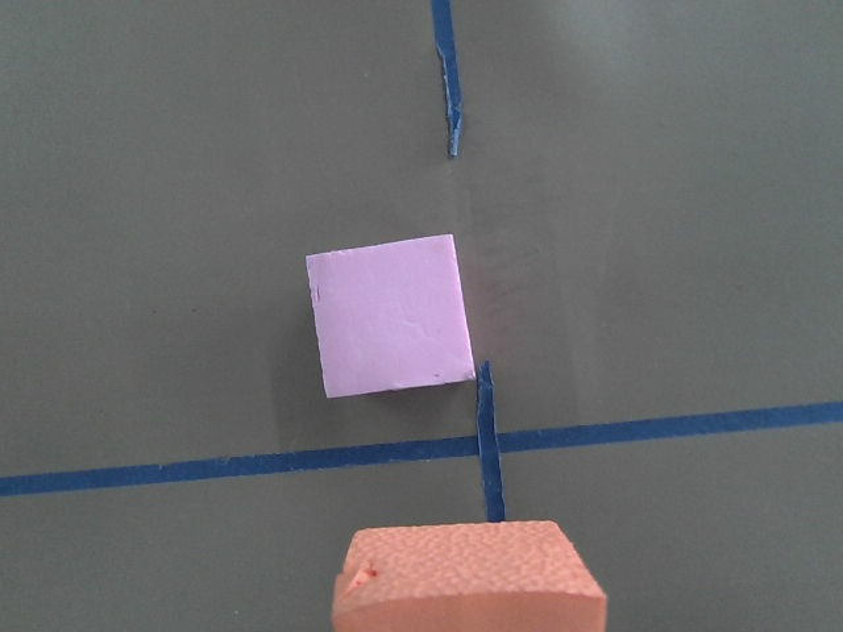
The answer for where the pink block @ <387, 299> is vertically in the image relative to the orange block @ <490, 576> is up.
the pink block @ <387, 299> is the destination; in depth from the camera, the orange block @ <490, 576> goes farther
